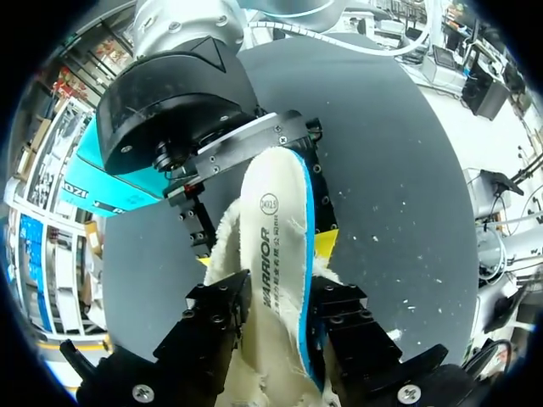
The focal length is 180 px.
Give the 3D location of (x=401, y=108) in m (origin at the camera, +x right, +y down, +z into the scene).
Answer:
(0.164, -0.130, 0.165)

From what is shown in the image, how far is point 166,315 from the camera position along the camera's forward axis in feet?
0.56

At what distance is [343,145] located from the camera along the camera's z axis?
0.17 m

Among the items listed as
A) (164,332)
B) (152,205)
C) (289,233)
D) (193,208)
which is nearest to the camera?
(289,233)

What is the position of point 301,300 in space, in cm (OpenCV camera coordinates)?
(1.3, 4.7, 8.2)

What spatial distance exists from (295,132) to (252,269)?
81 millimetres

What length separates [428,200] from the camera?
5.12 inches

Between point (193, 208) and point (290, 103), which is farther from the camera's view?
point (290, 103)

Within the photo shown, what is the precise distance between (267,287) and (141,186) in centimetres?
20.6

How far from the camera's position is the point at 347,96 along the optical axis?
0.19 metres

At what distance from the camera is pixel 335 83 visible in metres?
0.20

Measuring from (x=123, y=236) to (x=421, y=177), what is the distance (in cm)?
44.4

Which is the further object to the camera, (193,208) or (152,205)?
(152,205)

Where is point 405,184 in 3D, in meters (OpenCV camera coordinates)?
(0.126, -0.023, 0.142)

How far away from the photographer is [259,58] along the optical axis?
277 mm

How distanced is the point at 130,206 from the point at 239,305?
0.28m

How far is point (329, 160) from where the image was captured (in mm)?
170

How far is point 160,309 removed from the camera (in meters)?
0.17

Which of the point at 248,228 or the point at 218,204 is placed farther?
the point at 218,204

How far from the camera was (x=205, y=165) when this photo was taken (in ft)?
0.34

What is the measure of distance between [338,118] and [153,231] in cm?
28.6

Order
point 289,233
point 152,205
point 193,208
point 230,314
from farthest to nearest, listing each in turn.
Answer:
point 152,205
point 193,208
point 289,233
point 230,314

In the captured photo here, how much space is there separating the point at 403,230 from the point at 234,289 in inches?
5.73
